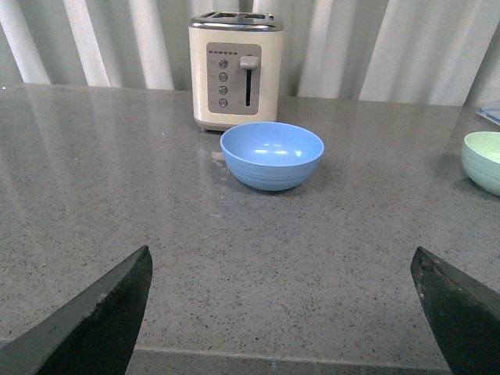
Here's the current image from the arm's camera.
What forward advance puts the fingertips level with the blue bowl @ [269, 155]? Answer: About 353 mm.
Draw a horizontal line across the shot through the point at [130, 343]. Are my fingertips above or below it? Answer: Above.
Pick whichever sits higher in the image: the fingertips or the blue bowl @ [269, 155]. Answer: The blue bowl @ [269, 155].
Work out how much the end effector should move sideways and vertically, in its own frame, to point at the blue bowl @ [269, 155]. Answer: Right by 22 mm, then down by 117 mm.
